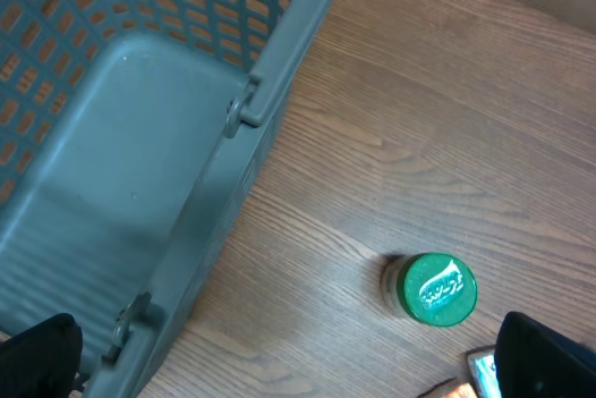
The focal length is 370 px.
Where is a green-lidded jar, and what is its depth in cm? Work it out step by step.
Pixel: (427, 279)
Edge pixels: (430, 253), (430, 324)
Size in pixels = 324 - 253 = 71 px
Physical size: about 6.2 cm
Depth = focal length * physical size / size in pixels = 370 * 6.2 / 71 = 32.3 cm
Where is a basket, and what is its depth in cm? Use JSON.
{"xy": [100, 106], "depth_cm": 44.2}
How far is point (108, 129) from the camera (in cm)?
43.6
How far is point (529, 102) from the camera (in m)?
0.44
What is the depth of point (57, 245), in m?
0.41
